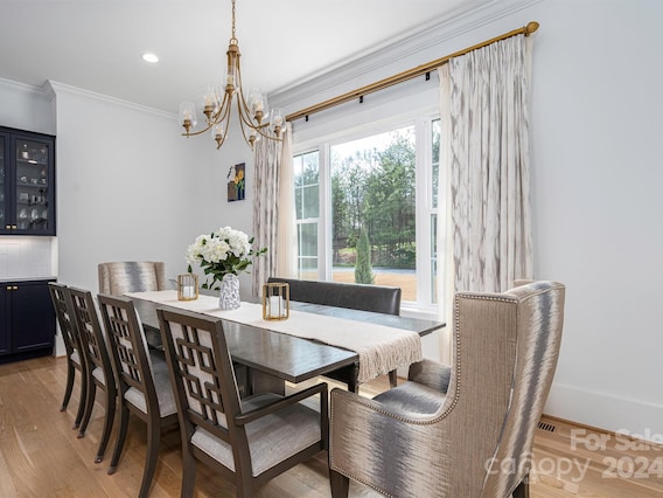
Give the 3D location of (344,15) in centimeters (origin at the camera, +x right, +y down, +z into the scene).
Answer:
(10, -182, 284)

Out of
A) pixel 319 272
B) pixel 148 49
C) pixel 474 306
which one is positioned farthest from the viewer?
pixel 319 272

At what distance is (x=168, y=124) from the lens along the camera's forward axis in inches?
198

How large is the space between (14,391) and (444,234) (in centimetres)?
383

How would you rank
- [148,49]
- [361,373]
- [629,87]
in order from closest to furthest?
[361,373] → [629,87] → [148,49]

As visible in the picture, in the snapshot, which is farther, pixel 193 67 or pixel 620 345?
pixel 193 67

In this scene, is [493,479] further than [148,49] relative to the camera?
No

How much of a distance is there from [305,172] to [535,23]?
2.55 m

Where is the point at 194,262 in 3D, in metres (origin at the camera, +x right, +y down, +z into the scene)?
(-0.91, 0.09, 2.37)

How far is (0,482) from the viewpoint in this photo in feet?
5.89

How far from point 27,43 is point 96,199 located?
5.59 feet

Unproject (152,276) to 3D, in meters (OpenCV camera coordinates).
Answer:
(-1.77, 0.27, 3.49)

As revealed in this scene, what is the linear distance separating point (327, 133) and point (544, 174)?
214cm

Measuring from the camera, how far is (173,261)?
5.12 m

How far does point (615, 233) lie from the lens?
2.33 metres

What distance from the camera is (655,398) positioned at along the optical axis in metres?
2.21

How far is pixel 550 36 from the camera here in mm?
2535

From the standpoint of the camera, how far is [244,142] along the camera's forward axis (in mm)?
4839

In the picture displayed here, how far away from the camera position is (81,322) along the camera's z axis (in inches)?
82.7

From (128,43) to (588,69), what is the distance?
3.63 meters

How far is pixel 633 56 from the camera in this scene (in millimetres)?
2255

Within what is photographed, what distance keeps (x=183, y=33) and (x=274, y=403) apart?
10.2 ft

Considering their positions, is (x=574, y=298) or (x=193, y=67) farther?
(x=193, y=67)
